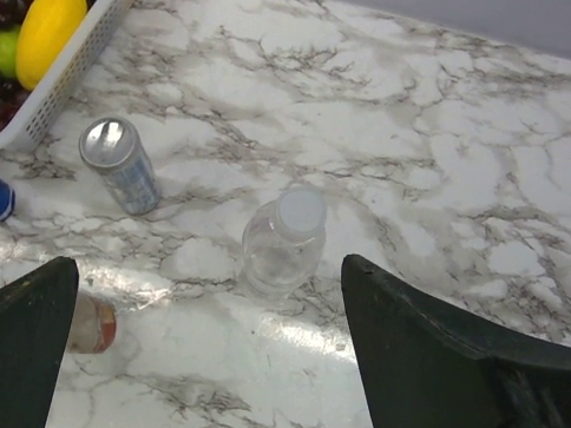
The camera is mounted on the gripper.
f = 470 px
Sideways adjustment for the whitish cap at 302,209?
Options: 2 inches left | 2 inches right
2 inches right
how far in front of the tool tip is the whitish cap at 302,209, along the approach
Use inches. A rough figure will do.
4 inches
